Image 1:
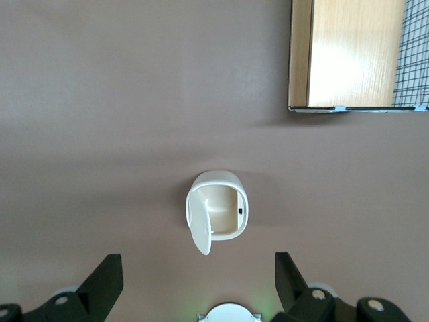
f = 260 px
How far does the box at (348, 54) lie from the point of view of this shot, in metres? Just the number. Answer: 0.462
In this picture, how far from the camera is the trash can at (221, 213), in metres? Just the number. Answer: 0.671
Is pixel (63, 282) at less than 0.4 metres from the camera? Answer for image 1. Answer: No
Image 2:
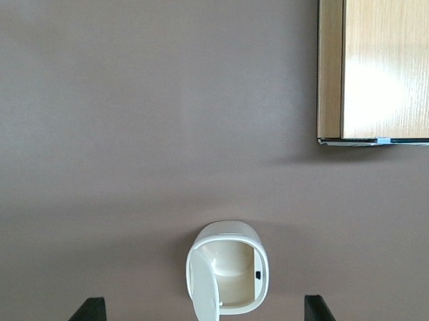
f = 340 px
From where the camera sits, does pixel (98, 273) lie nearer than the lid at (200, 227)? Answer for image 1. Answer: Yes
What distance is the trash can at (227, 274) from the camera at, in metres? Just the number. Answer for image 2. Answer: 0.651
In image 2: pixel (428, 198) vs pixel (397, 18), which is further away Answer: pixel (428, 198)
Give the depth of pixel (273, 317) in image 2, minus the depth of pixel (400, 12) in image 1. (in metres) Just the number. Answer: 0.218
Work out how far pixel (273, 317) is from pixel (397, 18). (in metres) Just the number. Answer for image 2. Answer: 0.578
